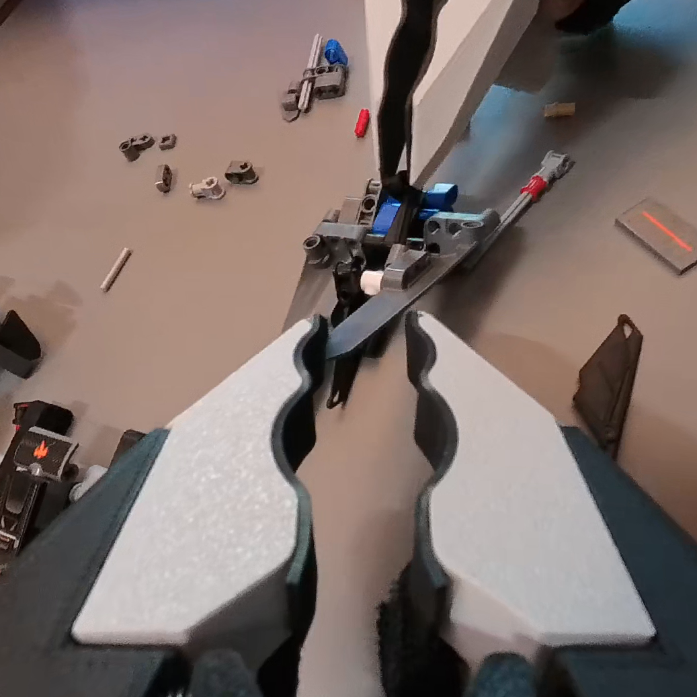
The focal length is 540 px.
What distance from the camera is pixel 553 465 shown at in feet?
0.28

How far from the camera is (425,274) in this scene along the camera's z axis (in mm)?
177

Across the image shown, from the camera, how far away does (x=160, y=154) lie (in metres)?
0.30

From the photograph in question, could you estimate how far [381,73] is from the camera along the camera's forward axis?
18.7 centimetres

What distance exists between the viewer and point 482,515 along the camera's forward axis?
2.97 inches

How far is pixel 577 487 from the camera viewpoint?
0.261 ft
